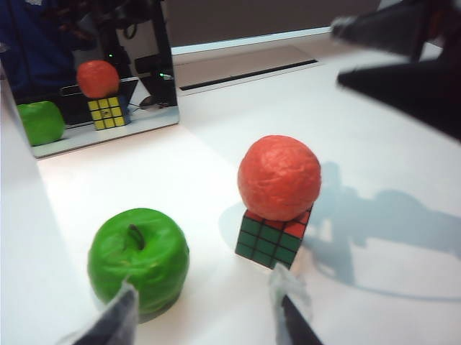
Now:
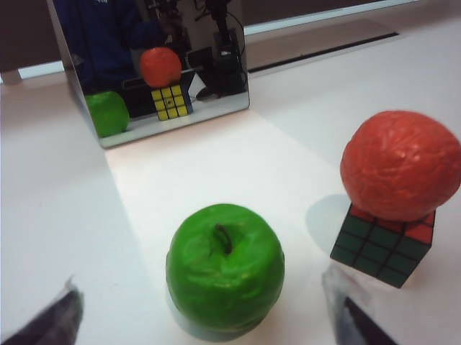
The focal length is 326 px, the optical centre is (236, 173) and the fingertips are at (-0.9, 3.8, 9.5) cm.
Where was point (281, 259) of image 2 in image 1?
[185, 251]
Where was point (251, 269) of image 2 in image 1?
[158, 260]
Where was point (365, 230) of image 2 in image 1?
[257, 229]
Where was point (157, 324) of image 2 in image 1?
[79, 311]
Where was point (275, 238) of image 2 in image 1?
[182, 235]
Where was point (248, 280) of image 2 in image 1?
[154, 268]
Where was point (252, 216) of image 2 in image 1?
[163, 218]
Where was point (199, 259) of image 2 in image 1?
[114, 253]
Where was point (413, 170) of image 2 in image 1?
[280, 181]
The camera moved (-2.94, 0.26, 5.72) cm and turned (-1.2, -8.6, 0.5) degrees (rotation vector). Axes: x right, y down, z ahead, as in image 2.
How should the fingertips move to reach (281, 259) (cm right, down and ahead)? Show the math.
Match in image 1: (185, 251)
Lens distortion: small
With the camera's turn undone = (185, 251) rotated by (1.2, 8.6, -0.5) degrees = (235, 243)
Shift in x = 235 - 281 = -46 px
Pixels from centre = 235 - 236 = -1 px
Depth = (focal length · move right - pixels from centre · move ahead) / shift = (326 · (-2.94) - (-1) · 5.72) / (-46) = (-958.44 - (-5.72)) / (-46) = -952.72 / (-46) = 20.7 cm
Right of the camera = (x - centre x) · depth / focal length = (281 - 236) · 20.7 / 326 = 2.9 cm
Down from the camera = (y - centre y) · depth / focal length = (259 - 173) · 20.7 / 326 = 5.5 cm
Offset = (right, down, depth) - fingertips = (2.9, 5.5, 20.7) - (-0.9, 3.8, 9.5) = (3.8, 1.7, 11.2) cm
Between the fingers? no
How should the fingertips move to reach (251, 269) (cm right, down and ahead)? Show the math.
Match in image 1: (158, 260)
Lens distortion: small
With the camera's turn undone = (158, 260) rotated by (1.2, 8.6, -0.5) degrees = (209, 251)
Shift in x = 209 - 251 = -42 px
Pixels from centre = 209 - 236 = -27 px
Depth = (focal length · move right - pixels from centre · move ahead) / shift = (326 · (-2.94) - (-27) · 5.72) / (-42) = (-958.44 - (-154.44)) / (-42) = -804 / (-42) = 19.1 cm
Right of the camera = (x - centre x) · depth / focal length = (251 - 236) · 19.1 / 326 = 0.9 cm
Down from the camera = (y - centre y) · depth / focal length = (269 - 173) · 19.1 / 326 = 5.6 cm
Offset = (right, down, depth) - fingertips = (0.9, 5.6, 19.1) - (-0.9, 3.8, 9.5) = (1.8, 1.8, 9.6) cm
Between the fingers? no
